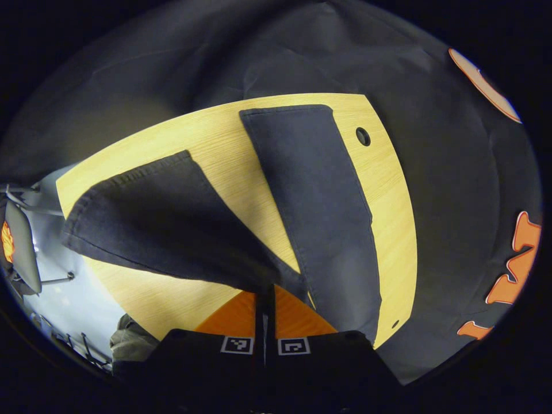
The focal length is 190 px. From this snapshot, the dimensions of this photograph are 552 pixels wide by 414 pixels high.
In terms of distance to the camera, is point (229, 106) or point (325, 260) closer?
point (229, 106)

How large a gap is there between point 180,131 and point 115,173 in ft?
0.427

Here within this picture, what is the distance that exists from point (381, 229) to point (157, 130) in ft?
1.825

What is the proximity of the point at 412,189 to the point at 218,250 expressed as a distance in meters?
0.611

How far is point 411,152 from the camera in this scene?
435 mm

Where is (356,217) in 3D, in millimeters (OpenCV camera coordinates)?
(181, 26, 383)

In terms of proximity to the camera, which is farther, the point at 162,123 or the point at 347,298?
the point at 347,298

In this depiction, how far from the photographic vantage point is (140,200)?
0.212m

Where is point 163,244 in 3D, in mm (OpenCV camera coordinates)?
(-156, 59, 215)

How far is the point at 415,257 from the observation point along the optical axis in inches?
21.81

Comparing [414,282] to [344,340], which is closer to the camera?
[344,340]

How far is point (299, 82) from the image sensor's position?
0.525 m

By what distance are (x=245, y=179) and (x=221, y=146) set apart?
0.073m

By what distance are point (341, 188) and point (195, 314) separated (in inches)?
15.28

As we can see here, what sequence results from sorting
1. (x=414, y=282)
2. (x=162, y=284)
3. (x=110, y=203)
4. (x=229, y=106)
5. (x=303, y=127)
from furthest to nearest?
(x=414, y=282) > (x=303, y=127) > (x=229, y=106) > (x=162, y=284) > (x=110, y=203)

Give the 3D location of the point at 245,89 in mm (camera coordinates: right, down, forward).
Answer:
(-115, -547, 606)

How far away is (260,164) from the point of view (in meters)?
0.295

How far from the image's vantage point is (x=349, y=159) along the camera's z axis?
1.262 feet

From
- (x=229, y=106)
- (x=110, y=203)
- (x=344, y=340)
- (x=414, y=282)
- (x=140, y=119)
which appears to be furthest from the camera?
(x=414, y=282)

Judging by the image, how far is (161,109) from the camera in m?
0.521

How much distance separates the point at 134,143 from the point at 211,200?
17.1 cm

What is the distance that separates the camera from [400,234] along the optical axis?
19.12 inches

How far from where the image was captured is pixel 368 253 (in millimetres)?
403
